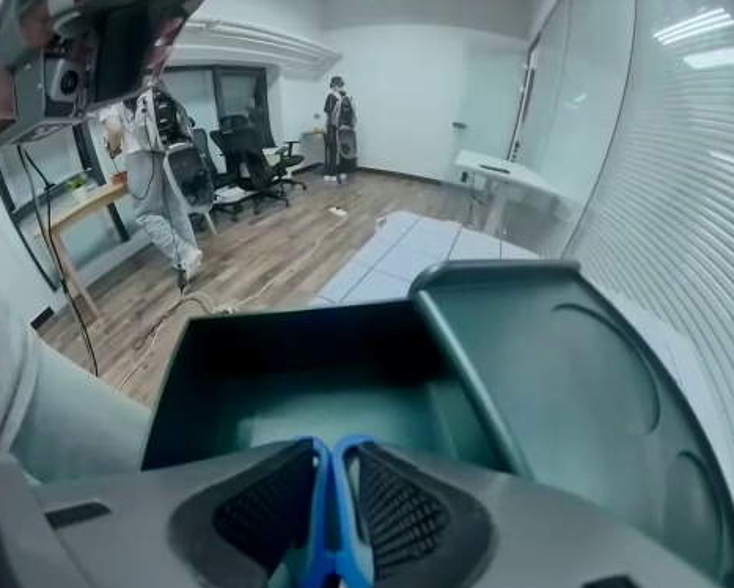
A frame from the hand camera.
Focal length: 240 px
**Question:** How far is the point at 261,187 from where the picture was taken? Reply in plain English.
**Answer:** Its depth is about 2.39 m.

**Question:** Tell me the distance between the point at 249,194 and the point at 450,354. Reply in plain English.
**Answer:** 3.43 m or so.

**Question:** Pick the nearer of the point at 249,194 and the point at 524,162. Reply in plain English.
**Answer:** The point at 524,162, it seems.

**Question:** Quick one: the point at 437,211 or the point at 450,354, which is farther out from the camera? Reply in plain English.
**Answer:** That would be the point at 437,211.

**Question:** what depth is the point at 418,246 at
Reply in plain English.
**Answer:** It's roughly 0.33 m from the lens.

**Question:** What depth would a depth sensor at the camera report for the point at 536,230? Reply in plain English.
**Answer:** Close to 1.41 m.

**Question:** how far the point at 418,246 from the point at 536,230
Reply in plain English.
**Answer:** roughly 1.55 m

